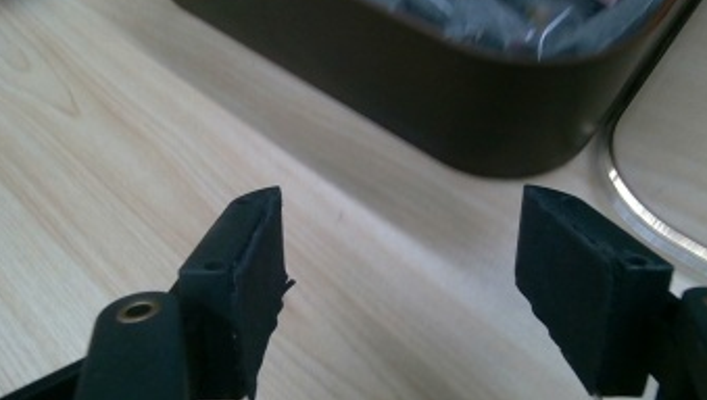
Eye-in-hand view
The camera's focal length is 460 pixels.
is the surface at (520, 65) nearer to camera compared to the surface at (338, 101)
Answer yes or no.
yes
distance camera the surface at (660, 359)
68 mm
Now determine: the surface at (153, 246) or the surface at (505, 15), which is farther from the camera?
the surface at (153, 246)
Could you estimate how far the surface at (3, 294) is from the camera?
172 mm
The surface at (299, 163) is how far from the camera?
187 mm
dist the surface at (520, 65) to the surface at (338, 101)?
94 mm
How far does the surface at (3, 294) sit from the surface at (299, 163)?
121 mm
